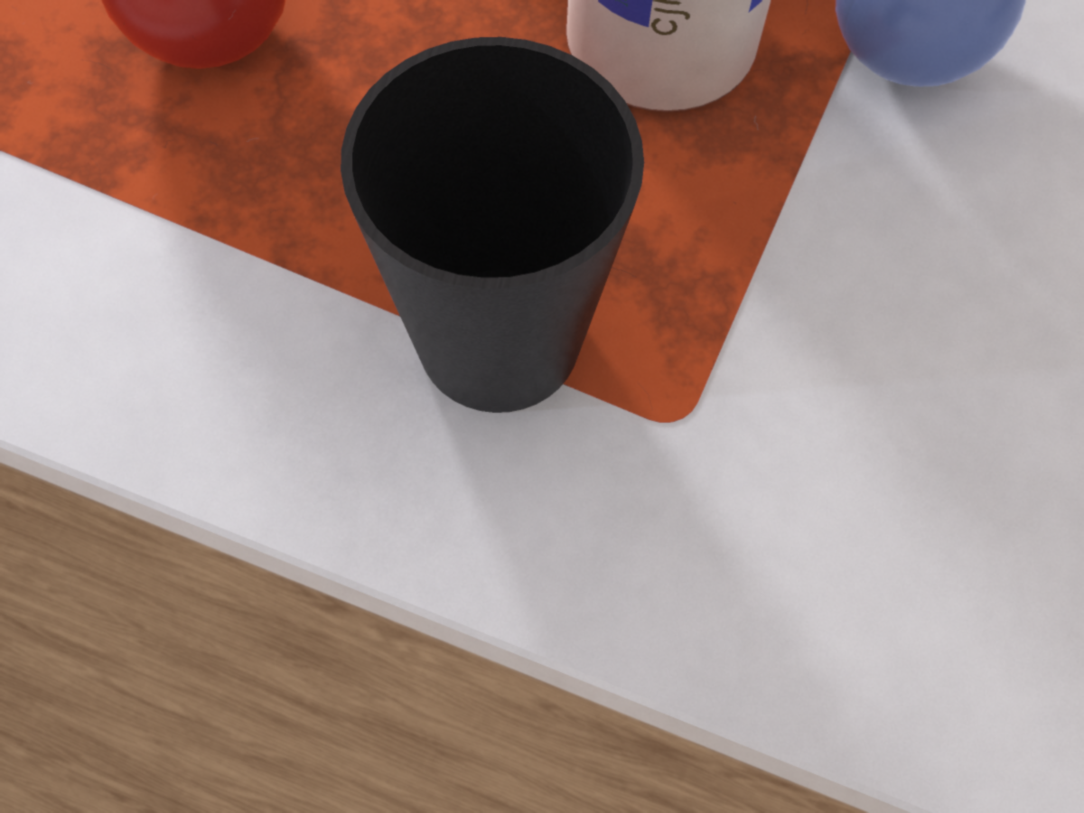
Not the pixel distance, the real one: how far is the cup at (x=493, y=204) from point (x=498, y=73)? approx. 57mm
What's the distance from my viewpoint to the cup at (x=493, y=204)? approx. 382mm
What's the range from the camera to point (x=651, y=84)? approx. 428mm
